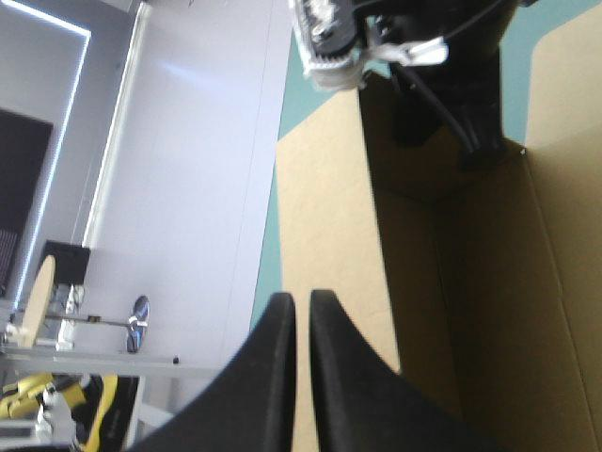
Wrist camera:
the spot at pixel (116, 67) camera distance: 4.18 m
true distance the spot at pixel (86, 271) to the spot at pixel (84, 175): 0.83 m
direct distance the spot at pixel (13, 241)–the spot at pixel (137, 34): 2.08 m
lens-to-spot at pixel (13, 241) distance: 3.81 m
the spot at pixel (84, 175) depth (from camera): 4.06 m
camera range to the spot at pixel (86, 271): 4.02 m
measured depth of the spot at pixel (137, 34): 4.26 m
